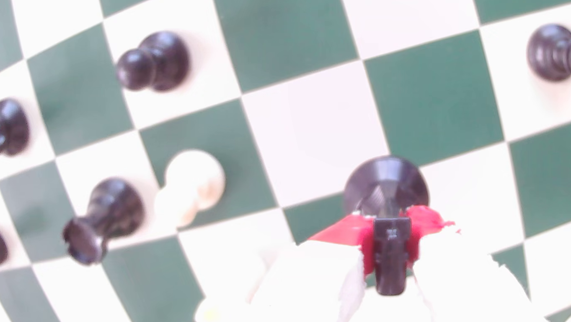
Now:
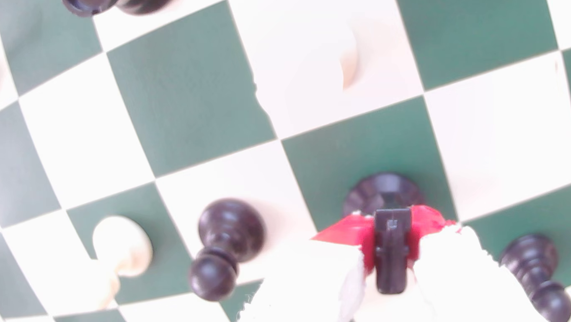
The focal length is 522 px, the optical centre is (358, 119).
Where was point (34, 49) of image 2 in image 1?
[39, 238]
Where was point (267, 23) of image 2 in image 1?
[204, 255]
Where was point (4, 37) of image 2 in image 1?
[14, 222]
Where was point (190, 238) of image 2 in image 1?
out of view
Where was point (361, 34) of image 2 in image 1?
[269, 267]
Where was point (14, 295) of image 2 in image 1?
out of view
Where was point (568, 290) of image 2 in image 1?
out of view
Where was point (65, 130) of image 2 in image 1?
[68, 296]
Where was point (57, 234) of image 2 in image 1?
out of view
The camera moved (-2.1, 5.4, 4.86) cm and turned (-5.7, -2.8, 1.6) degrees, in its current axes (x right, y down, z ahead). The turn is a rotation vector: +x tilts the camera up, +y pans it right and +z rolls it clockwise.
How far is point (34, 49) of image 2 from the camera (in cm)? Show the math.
Same point in image 1: (39, 238)
Lens distortion: too large to triangulate
Depth by eye ~ 12.1 cm
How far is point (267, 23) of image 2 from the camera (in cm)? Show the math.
Same point in image 1: (204, 255)
Lens distortion: too large to triangulate
Depth by eye ~ 12.1 cm
